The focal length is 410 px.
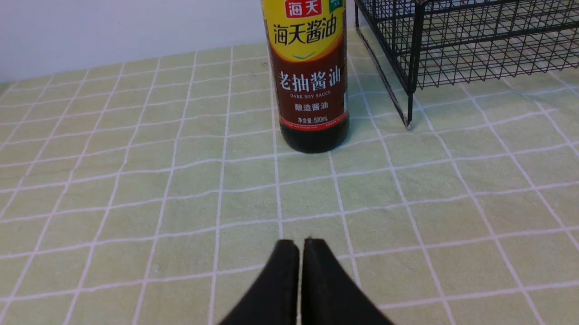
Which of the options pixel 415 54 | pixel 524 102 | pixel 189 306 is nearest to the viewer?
pixel 189 306

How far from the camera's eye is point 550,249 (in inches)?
10.68

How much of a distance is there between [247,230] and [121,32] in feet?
1.115

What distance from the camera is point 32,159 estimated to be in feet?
1.288

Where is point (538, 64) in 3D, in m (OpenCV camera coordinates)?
(0.271, -0.113, 0.449)

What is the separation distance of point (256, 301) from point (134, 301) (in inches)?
8.49

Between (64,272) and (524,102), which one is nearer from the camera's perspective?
(64,272)

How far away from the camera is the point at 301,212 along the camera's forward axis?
0.312 m

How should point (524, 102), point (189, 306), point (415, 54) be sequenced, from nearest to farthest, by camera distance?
point (189, 306), point (415, 54), point (524, 102)

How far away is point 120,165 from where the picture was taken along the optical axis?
1.228ft

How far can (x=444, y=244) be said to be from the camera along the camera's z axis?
28.0 centimetres

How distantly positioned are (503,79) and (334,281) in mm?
419

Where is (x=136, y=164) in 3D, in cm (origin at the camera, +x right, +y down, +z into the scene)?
(-14.1, -0.3, 37.2)

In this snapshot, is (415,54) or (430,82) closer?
(415,54)

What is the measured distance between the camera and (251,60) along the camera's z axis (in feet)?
1.668

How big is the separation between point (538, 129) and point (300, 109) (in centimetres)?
21.5

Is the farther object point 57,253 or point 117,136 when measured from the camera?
point 117,136

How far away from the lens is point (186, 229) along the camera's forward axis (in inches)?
12.13

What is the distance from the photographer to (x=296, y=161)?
357mm

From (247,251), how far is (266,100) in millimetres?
197

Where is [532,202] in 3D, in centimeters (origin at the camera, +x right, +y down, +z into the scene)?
(17.7, 2.6, 30.2)

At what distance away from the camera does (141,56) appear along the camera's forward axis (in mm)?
527

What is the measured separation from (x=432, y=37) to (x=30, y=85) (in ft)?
1.644
